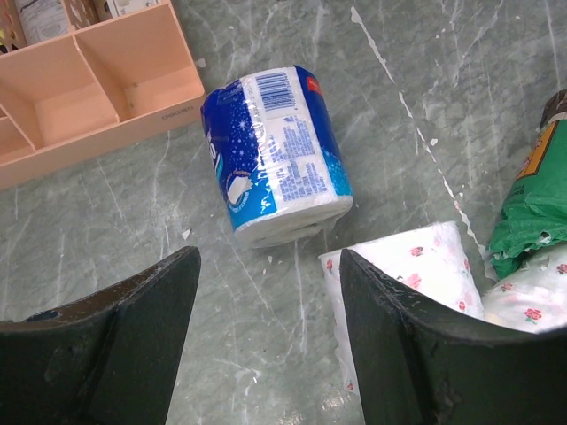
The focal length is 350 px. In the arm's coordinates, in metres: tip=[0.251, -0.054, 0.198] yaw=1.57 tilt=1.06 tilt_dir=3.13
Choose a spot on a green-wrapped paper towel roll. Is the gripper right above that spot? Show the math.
Green-wrapped paper towel roll: pixel (532, 223)
Going straight down, the gripper lands at: (285, 271)
Gap right in the picture ≈ 0.192 m
Gap up in the picture ≈ 0.034 m
Picture right, in the arm's axes = (cos(yaw), sin(yaw)) = (cos(1.57), sin(1.57)) = (0.001, 1.000)
Picture up, in the arm's axes = (-sin(yaw), cos(yaw)) = (-1.000, 0.001)
Move = gap right × picture right + gap up × picture up = 0.192 × (0.001, 1.000) + 0.034 × (-1.000, 0.001) = (-0.034, 0.192) m
Target = tip + move = (0.251, -0.054) + (-0.034, 0.192) = (0.217, 0.138) m
Length of the move = √((-0.034)² + 0.192²) = 0.195 m
Lined up (within 0.02 m)? 0.195 ≥ 0.02, so no
